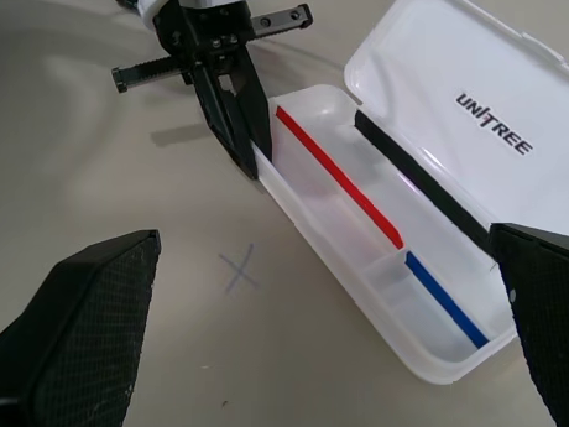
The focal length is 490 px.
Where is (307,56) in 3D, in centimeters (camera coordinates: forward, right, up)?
(37.1, 1.8, 12.1)

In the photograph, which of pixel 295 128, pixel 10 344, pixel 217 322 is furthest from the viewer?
pixel 295 128

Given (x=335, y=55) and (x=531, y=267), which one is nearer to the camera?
(x=531, y=267)

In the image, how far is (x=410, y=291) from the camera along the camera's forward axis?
25.2 cm

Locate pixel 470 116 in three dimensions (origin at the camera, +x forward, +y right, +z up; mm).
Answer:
(258, 99, 52)

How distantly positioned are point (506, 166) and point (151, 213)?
185 mm

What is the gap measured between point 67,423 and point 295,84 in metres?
0.313

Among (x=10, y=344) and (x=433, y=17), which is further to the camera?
(x=433, y=17)

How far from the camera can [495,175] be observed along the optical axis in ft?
0.812

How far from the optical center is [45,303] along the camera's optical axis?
2.66 inches

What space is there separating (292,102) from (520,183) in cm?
15.5

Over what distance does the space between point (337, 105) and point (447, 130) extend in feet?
0.308

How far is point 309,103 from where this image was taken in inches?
13.09

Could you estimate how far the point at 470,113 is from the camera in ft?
0.846

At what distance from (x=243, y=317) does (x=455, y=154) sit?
14.2 cm

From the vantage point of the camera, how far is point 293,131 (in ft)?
1.038

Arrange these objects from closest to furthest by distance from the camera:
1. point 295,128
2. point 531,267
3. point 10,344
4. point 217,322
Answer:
point 10,344, point 531,267, point 217,322, point 295,128

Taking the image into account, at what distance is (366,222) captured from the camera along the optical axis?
27.8cm

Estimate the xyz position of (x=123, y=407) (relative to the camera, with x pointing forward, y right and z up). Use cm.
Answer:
(8.3, -2.7, -3.3)

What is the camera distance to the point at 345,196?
0.289m

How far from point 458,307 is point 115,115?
22.8 cm

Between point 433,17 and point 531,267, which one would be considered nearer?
point 531,267

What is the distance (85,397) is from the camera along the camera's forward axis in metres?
0.067
